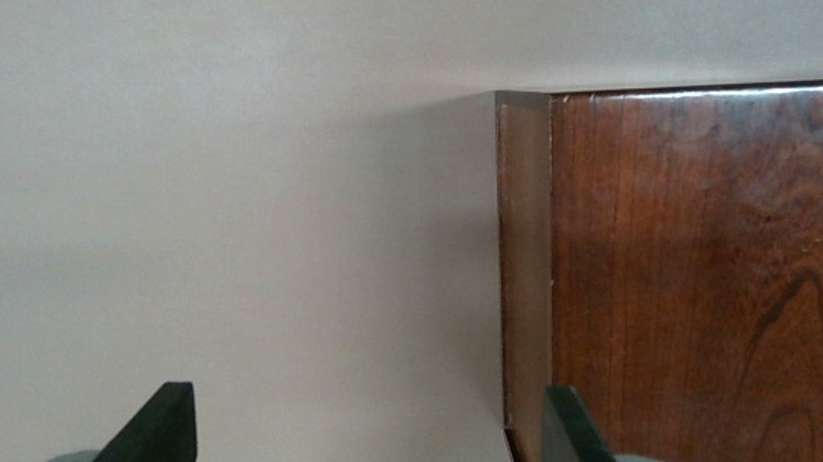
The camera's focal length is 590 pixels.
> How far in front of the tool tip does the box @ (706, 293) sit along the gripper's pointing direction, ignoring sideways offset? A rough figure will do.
20 cm
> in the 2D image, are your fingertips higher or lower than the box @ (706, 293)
Lower
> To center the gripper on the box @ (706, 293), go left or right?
Right
